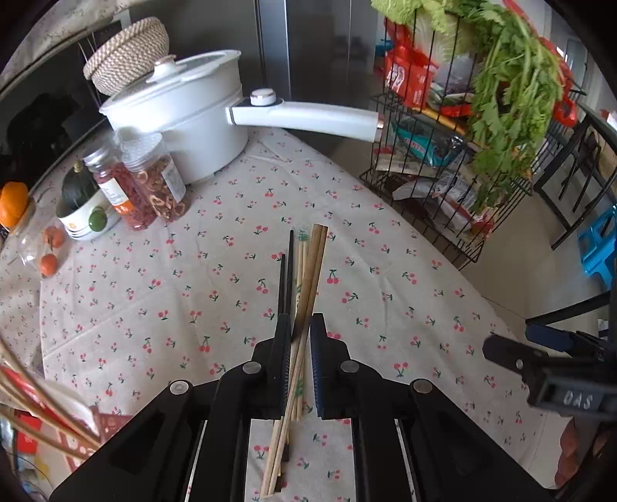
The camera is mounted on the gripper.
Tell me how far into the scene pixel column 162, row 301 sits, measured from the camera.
Around 0.24 m.
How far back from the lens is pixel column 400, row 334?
It's roughly 0.21 m from the lens.
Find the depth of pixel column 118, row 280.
I'd estimate 0.25 m.
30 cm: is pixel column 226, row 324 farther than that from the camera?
no
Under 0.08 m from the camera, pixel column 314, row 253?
no
